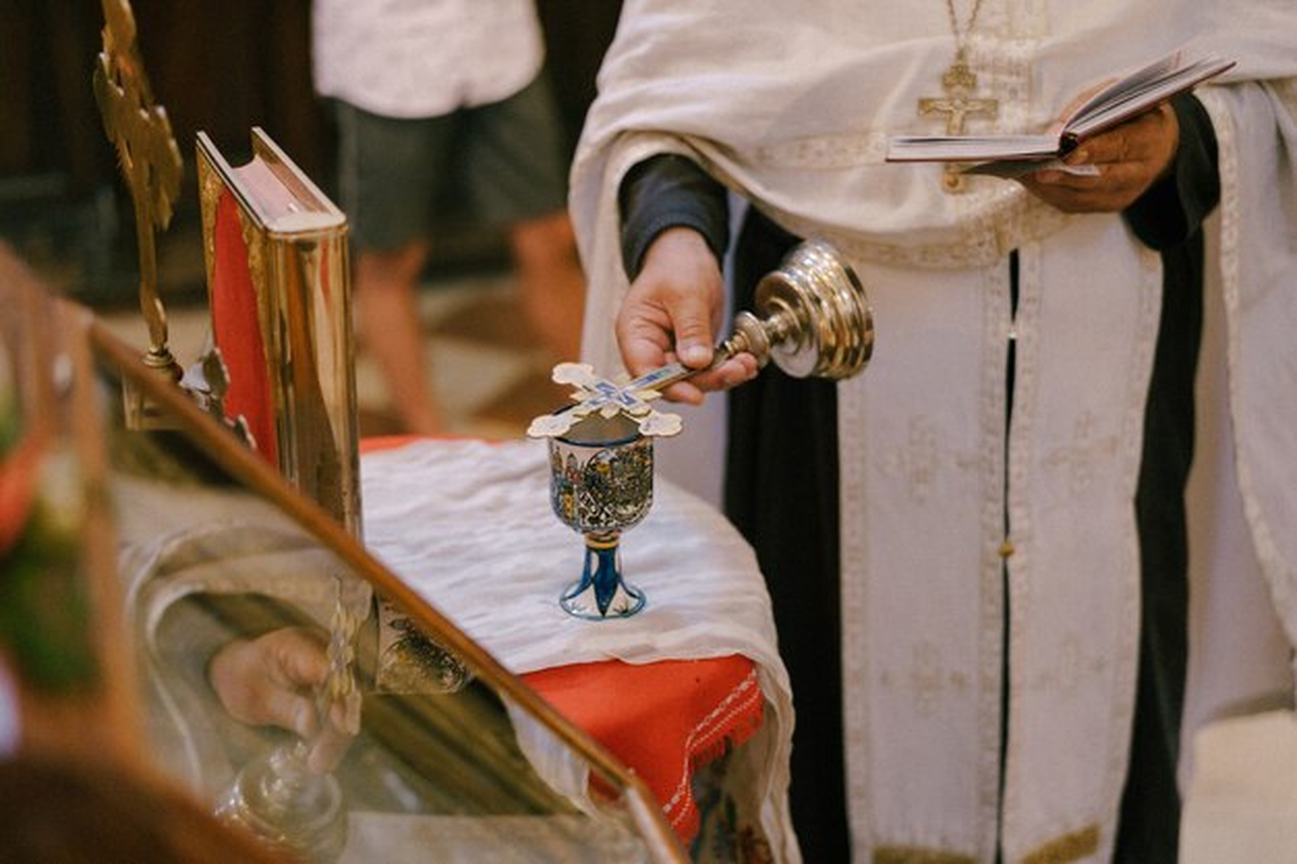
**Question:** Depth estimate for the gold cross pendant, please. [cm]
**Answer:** 189

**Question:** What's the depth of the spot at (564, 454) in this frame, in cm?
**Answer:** 156

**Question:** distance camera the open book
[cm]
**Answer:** 174

